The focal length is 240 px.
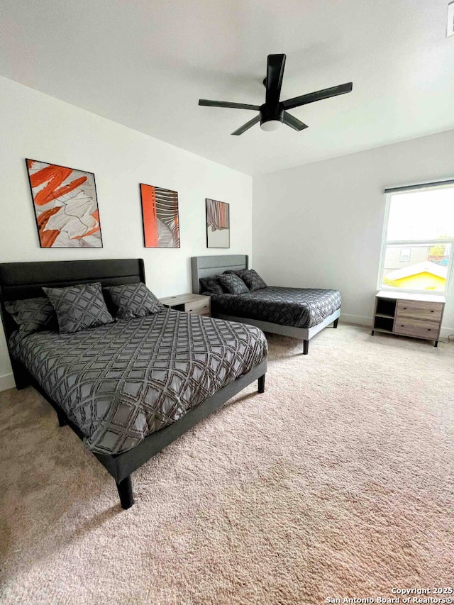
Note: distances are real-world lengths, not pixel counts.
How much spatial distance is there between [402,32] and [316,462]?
9.84 feet

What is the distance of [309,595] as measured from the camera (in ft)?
3.06

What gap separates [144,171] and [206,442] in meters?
3.25

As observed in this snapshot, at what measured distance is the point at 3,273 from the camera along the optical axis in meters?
2.21

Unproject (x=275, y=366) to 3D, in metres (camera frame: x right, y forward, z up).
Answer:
(0.56, 2.79, -0.73)

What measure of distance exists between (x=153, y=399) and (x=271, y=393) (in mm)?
1328

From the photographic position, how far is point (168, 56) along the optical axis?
192 cm

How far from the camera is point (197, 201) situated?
13.0 feet

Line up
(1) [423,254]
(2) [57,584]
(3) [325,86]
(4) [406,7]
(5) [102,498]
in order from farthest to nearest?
(1) [423,254] → (3) [325,86] → (4) [406,7] → (5) [102,498] → (2) [57,584]

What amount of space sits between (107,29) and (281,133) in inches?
84.5

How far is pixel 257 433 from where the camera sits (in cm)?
177

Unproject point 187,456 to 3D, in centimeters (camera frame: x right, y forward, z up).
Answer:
(-26, 159, -100)

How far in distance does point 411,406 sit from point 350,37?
9.46 feet

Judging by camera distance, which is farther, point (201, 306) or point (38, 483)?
point (201, 306)

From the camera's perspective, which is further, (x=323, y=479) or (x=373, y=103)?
(x=373, y=103)

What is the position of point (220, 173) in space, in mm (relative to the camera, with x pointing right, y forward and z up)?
(-120, 4359, 2305)

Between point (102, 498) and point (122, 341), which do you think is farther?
point (122, 341)

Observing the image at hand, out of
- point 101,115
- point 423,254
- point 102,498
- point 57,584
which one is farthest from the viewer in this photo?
point 423,254

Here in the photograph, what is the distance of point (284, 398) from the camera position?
2.18 meters

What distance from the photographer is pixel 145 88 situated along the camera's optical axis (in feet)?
7.44

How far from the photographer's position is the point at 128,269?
311 cm

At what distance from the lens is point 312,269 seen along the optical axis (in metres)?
4.65

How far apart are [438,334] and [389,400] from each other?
181cm
